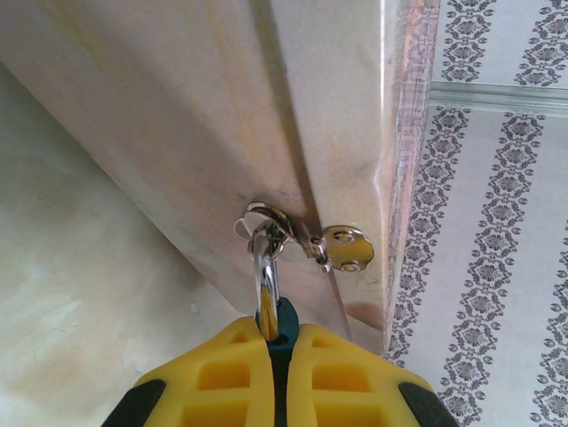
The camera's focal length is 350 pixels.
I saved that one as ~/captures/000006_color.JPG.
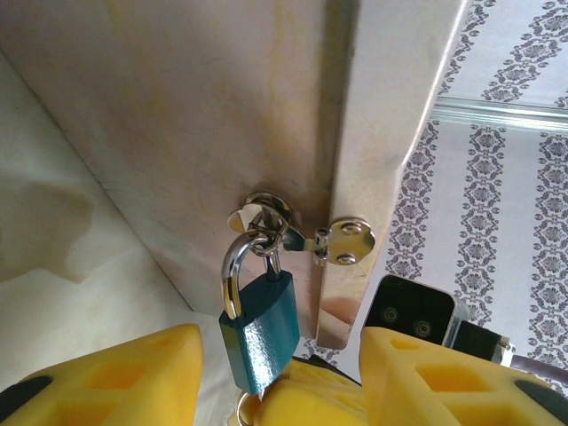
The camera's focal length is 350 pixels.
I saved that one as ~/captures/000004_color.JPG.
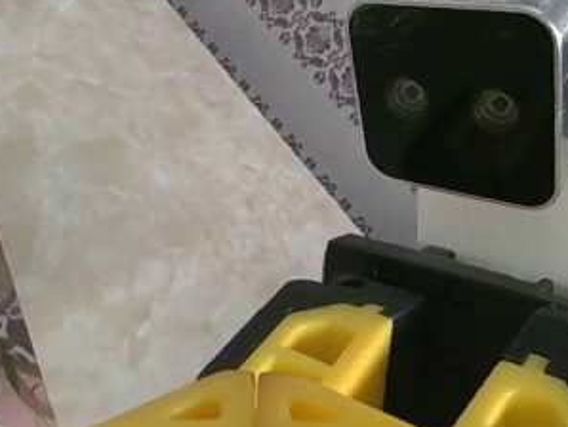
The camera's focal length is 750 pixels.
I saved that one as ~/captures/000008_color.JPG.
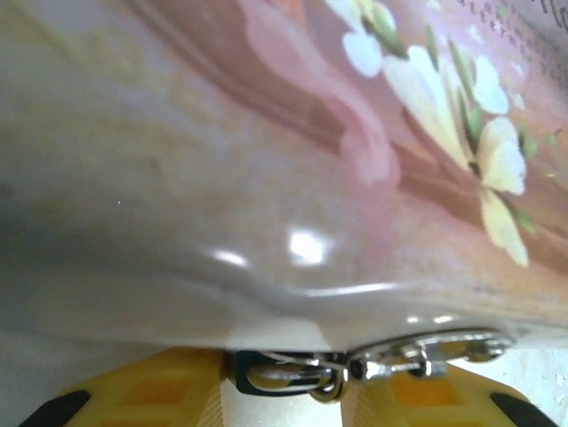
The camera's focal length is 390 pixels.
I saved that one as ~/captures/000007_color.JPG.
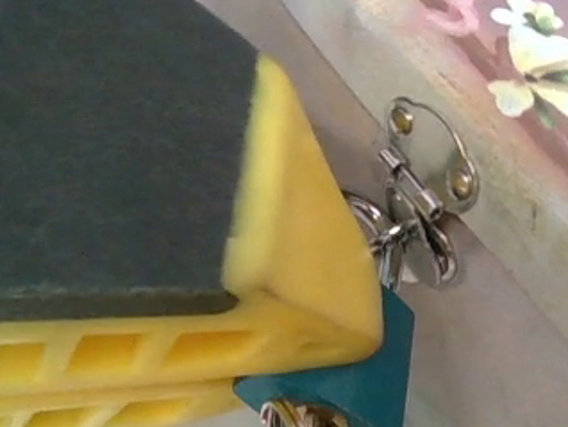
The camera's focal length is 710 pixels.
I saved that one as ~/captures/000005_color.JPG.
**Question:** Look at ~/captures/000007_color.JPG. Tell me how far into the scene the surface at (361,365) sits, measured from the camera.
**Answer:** 6.5 cm

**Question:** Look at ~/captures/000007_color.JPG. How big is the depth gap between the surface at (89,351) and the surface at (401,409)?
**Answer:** 2.9 cm

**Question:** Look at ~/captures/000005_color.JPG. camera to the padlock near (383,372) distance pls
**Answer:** 9.7 cm

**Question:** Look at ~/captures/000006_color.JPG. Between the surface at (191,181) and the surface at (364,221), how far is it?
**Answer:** 4.9 cm

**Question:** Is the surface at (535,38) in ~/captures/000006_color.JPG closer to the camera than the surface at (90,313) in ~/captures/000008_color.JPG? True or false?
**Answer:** false

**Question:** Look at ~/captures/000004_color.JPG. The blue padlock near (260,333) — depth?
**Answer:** 8.6 cm

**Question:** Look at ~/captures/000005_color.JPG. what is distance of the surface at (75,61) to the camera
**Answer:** 6.7 cm

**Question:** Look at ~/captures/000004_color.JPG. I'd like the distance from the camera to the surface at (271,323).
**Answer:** 8.9 cm

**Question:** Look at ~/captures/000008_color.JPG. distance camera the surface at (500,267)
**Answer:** 16.8 cm

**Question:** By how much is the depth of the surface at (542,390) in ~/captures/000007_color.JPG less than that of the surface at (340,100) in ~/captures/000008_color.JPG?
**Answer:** 60.3 cm

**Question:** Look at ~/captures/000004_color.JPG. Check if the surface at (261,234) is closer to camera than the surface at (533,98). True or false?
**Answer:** true

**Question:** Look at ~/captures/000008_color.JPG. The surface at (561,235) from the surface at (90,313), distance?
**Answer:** 38.9 cm

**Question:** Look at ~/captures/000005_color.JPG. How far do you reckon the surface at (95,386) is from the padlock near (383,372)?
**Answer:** 4.0 cm

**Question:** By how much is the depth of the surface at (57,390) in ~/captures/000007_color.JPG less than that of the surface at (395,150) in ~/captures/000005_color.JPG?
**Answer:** 4.3 cm

